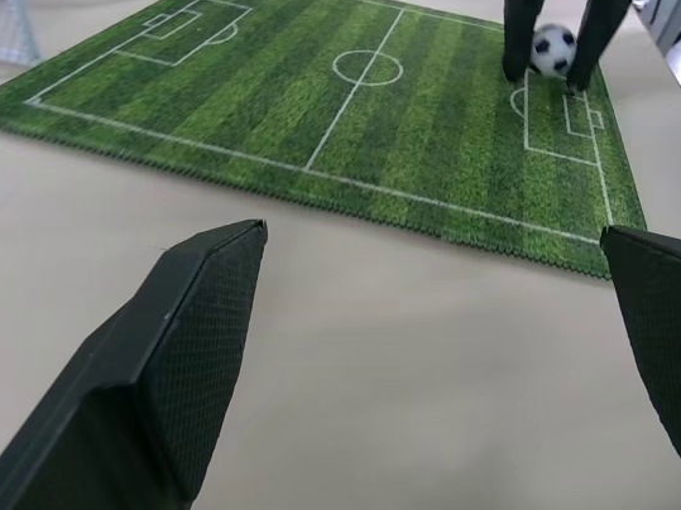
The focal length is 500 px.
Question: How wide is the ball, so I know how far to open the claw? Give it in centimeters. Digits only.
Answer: 1.9

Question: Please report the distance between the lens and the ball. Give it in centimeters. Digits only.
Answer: 22.6

